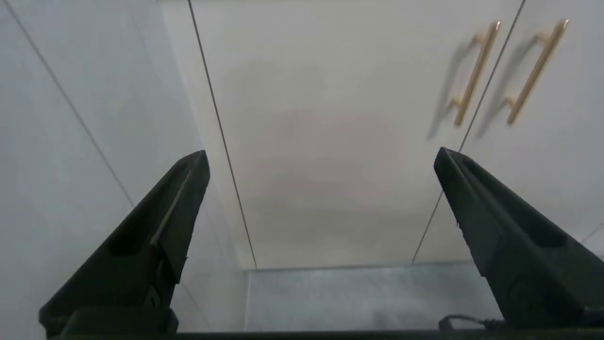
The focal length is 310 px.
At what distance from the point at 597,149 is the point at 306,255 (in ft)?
1.928

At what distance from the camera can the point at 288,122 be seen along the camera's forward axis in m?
0.475

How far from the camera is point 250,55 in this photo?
1.313ft

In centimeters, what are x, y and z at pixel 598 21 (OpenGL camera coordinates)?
(37.2, 19.2, -38.1)

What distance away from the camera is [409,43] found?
0.396m

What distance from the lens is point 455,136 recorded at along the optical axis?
50.4cm

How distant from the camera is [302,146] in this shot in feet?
1.667

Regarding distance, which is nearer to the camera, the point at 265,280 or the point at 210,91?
the point at 210,91

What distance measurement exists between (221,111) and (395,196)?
363 millimetres

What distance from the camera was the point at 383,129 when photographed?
1.610 feet

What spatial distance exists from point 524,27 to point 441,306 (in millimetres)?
685

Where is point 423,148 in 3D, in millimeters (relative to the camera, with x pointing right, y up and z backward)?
(208, 44, -522)

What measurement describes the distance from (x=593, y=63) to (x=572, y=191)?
0.956ft

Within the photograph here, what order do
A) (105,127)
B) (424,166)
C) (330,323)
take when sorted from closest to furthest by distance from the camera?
(105,127) → (424,166) → (330,323)

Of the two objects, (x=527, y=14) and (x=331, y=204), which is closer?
(x=527, y=14)

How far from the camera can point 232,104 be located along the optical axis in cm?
45.0

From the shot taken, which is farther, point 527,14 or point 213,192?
point 213,192

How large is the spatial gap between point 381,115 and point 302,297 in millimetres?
536

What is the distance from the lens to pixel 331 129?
0.488m

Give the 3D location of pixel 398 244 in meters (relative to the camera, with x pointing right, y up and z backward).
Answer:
(0.228, -0.163, -0.719)

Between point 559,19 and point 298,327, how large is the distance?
0.760 m

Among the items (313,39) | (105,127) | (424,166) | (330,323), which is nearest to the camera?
(105,127)

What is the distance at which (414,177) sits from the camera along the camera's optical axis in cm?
56.8
